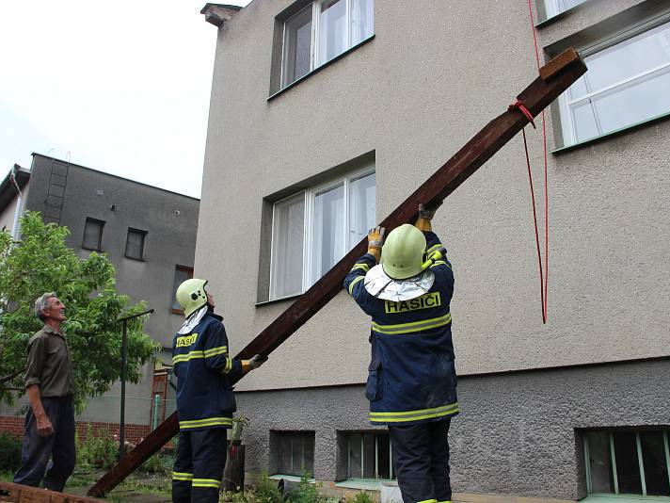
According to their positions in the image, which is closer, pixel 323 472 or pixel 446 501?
pixel 446 501

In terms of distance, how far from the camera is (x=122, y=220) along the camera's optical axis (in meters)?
20.2

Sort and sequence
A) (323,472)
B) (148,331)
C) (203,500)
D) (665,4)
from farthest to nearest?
(148,331)
(323,472)
(665,4)
(203,500)

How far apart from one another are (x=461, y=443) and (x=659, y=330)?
1.76m

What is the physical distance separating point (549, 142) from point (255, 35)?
551 centimetres

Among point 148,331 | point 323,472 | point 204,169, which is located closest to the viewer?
point 323,472

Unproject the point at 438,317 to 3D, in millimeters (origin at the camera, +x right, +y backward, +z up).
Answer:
(592, -3596, -378)

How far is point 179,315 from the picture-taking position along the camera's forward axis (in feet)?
67.0

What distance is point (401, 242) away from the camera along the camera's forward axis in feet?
11.6

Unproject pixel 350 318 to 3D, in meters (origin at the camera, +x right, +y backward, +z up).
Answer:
(0.16, -6.32, -0.67)

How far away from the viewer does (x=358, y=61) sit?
736cm

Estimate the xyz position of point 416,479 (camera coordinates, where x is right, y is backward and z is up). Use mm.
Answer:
(426, -3306, -1195)

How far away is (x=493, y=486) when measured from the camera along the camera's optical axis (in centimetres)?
477

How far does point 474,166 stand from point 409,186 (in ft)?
8.07

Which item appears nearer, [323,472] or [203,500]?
[203,500]

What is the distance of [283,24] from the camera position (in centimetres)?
909

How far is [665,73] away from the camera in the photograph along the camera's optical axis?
16.3ft

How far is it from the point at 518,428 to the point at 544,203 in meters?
1.76

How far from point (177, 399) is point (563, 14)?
4.46 meters

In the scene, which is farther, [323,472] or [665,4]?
[323,472]

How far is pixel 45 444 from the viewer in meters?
4.99

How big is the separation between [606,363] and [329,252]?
12.2 ft

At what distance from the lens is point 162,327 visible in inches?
784
